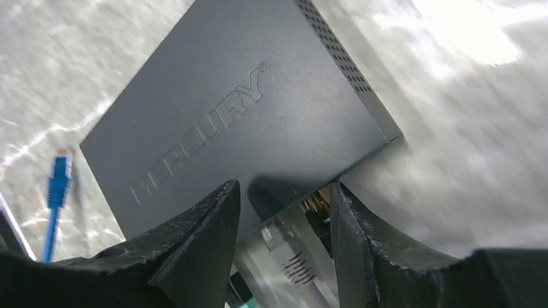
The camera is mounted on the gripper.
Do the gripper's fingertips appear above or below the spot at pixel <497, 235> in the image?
Above.

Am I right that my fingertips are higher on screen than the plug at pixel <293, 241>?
Yes.

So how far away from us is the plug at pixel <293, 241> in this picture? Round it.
Roughly 7 in.

